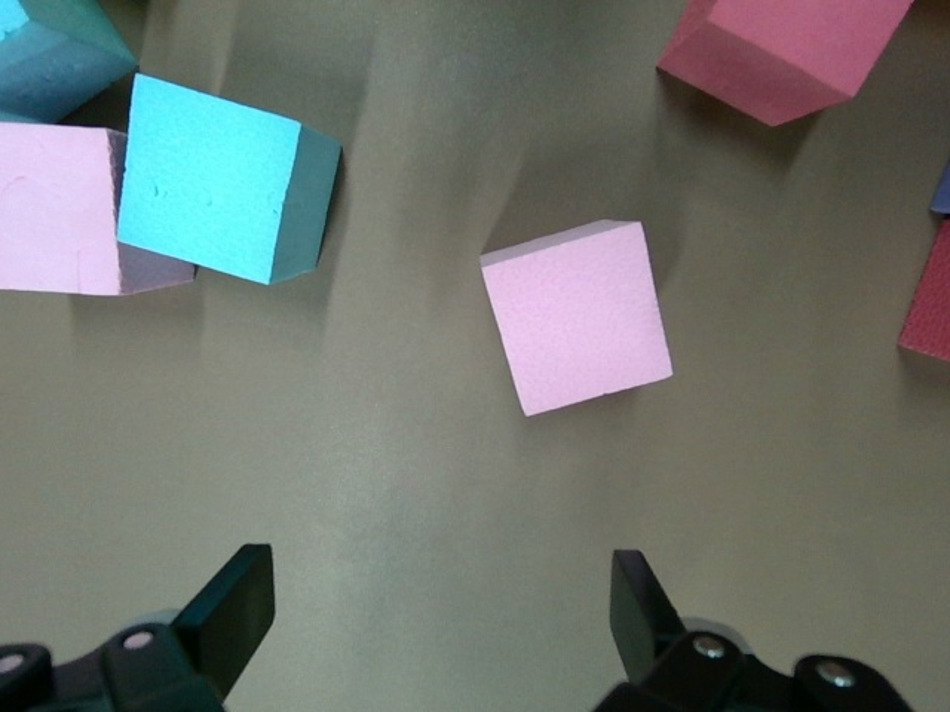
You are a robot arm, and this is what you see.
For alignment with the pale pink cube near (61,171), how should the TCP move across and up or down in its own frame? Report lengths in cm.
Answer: Left 14.1 centimeters, up 12.7 centimeters
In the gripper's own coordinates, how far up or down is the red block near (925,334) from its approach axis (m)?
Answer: Up 0.066 meters
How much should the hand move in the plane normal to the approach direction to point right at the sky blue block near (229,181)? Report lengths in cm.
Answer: Left 8.0 centimeters, up 12.3 centimeters
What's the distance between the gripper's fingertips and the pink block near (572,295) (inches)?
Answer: Approx. 4.2 inches
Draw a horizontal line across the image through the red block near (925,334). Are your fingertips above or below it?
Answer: Below
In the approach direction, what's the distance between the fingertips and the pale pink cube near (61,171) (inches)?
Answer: Approx. 2.1 inches
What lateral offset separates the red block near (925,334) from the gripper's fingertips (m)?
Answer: Right 0.214 meters
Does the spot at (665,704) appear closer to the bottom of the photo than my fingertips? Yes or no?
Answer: Yes
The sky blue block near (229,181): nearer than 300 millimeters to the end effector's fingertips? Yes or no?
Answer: Yes
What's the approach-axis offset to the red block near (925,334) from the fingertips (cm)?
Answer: Approx. 10.2 centimeters
